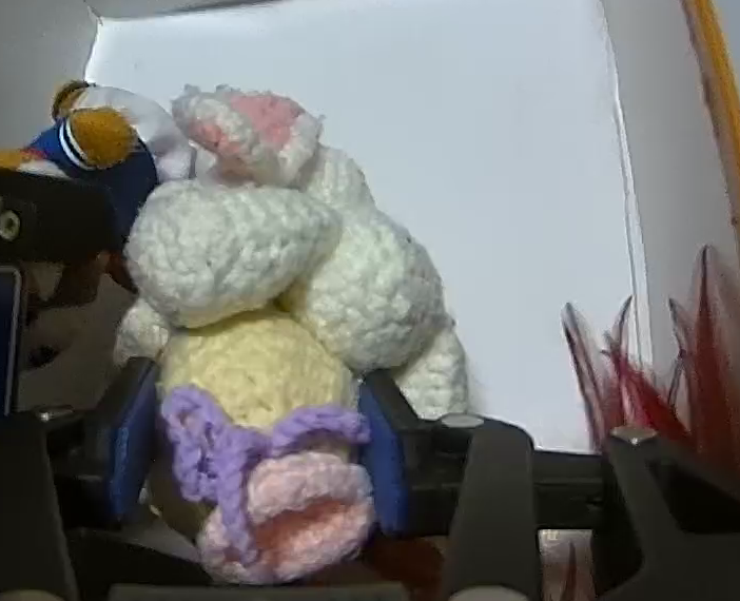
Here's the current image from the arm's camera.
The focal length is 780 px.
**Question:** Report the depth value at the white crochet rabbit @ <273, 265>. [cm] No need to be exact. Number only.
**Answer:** 14

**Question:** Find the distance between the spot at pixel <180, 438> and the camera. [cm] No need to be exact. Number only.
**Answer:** 12

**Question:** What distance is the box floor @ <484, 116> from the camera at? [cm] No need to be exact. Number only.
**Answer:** 27

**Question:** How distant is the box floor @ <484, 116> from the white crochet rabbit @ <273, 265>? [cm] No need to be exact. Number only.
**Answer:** 15

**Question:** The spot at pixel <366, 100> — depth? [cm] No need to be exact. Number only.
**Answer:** 28

